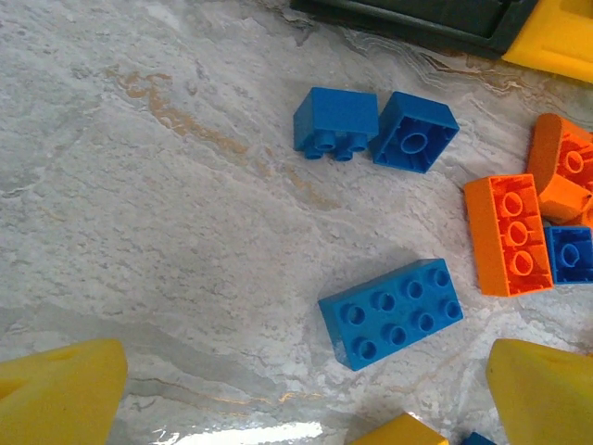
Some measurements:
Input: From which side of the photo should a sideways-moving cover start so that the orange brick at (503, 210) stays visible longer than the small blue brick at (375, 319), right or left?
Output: left
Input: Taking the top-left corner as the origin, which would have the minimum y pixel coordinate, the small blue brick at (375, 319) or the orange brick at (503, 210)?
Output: the orange brick
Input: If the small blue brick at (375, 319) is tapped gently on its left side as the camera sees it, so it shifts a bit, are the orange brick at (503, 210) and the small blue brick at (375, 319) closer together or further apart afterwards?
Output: closer together
